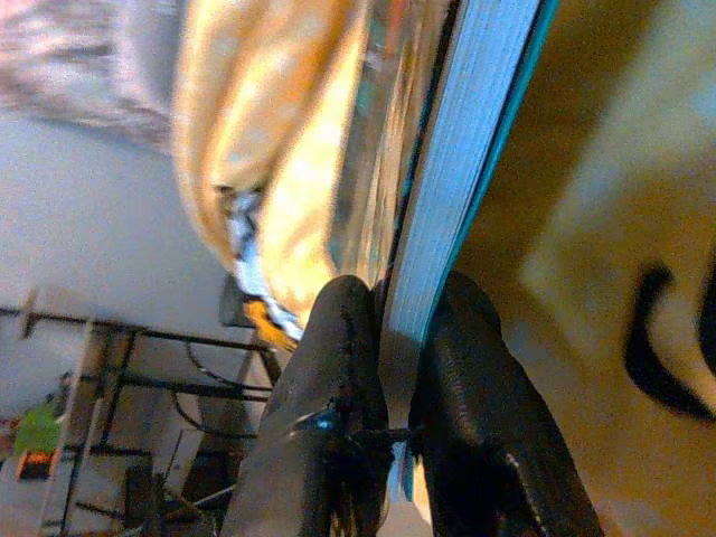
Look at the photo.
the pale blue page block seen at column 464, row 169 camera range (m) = 0.060
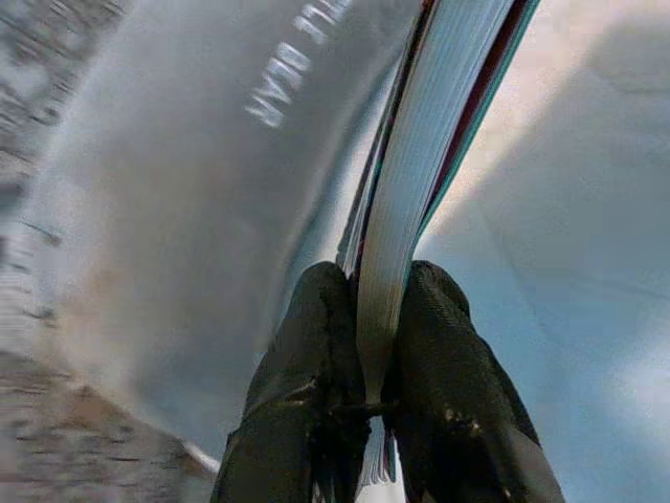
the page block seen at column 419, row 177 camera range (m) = 0.064
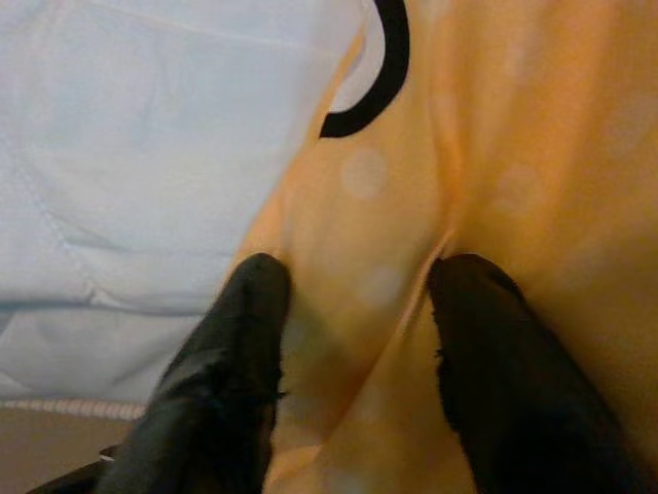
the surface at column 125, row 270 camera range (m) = 0.124
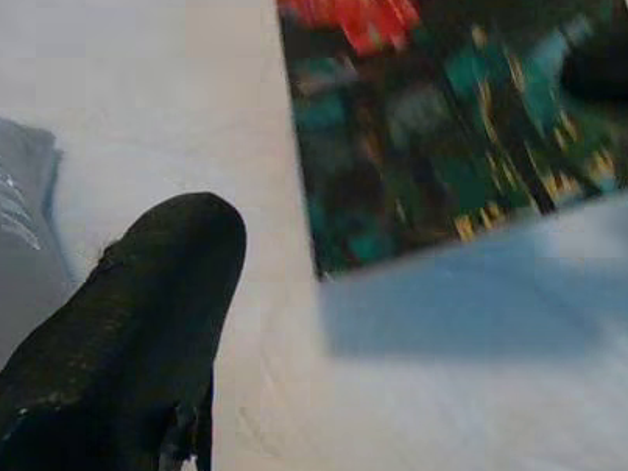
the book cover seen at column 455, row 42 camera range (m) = 0.229
